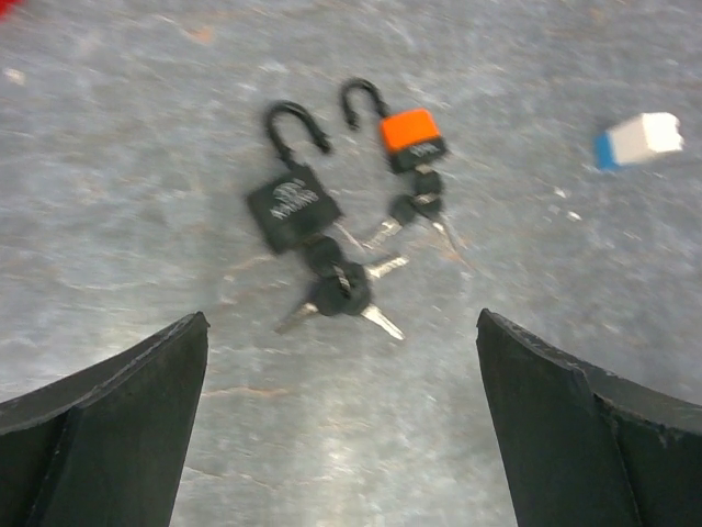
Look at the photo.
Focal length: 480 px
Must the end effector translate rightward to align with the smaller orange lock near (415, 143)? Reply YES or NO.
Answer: YES.
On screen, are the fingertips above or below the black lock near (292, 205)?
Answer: Below.
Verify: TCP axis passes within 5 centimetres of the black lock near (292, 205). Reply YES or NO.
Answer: NO.
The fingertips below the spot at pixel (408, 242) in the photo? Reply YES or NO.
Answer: YES.
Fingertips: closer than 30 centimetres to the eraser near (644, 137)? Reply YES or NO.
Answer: NO.
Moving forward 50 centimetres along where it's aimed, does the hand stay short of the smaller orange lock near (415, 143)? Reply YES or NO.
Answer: NO.
